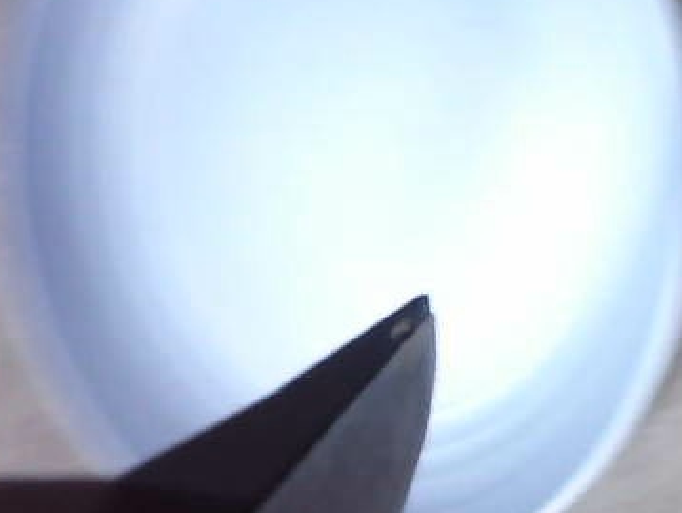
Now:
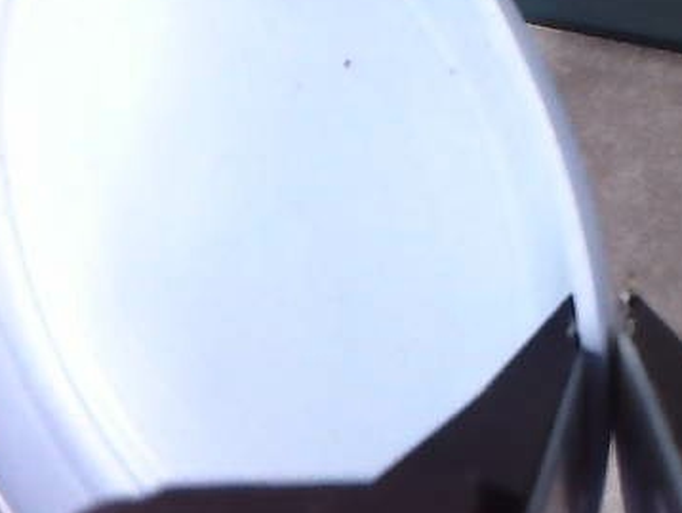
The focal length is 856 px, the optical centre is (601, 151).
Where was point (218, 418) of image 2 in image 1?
out of view
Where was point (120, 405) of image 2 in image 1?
out of view
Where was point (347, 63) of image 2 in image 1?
out of view
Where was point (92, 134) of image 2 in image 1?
out of view
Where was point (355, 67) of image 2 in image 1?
out of view
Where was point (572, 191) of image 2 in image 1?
moved
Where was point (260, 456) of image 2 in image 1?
out of view
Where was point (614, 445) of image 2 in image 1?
on the gripper
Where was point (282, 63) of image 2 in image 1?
out of view
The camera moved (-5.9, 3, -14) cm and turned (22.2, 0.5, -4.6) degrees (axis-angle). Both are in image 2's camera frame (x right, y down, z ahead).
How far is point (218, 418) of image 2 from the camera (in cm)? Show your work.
Match in image 1: out of view, so can't triangulate
Depth by eye ~ 18.8 cm
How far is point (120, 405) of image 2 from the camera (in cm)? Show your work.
Match in image 1: out of view, so can't triangulate
Depth by eye ~ 19.9 cm
